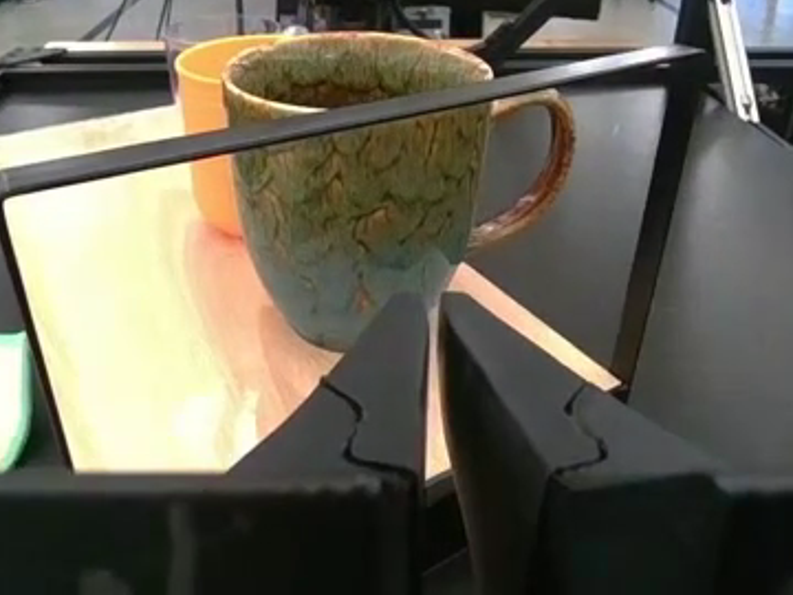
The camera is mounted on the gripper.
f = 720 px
> In a straight line, how far is the mug at (382, 177) from the fingertips, in inches? Answer in JSON.
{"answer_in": 5.4}
